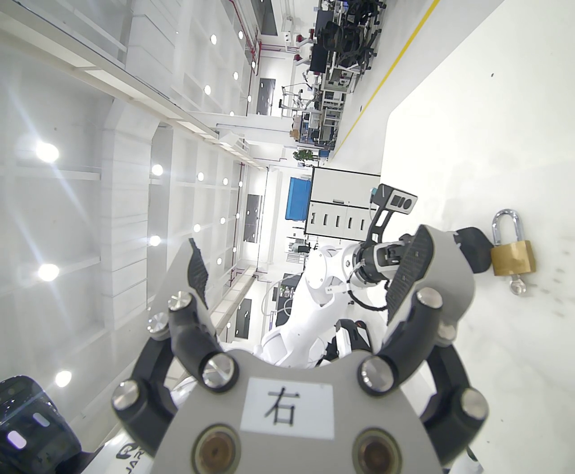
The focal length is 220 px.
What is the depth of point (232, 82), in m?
6.736
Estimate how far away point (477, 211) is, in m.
0.328
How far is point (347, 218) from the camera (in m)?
2.318
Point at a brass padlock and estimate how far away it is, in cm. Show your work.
Position in the image: (514, 259)
Edges: (504, 209), (519, 294)
Apparent size = √((519 - 504)² + (294 - 209)²) = 86 px
Physical size ≈ 11.0 cm
Distance = focal length · physical size / apparent size = 220 · 11.0 / 86 = 28.1 cm
